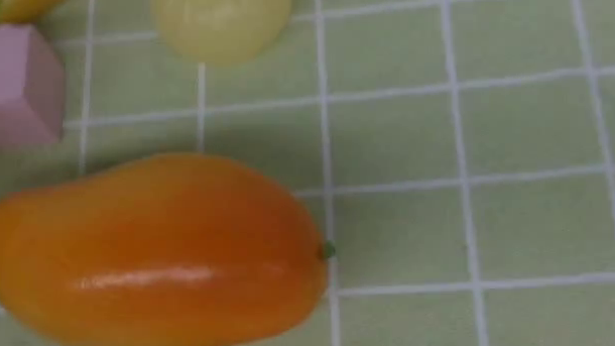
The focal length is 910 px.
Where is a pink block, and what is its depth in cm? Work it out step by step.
Position in the image: (3, 70)
Edges: (3, 25), (3, 146)
Apparent size = 146 - 25 = 121 px
True size ≈ 4.7 cm
Distance from the camera = focal length · true size / apparent size = 910 · 4.7 / 121 = 35.3 cm
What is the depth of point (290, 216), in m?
0.290
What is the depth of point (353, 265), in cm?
32.4
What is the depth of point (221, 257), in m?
0.281
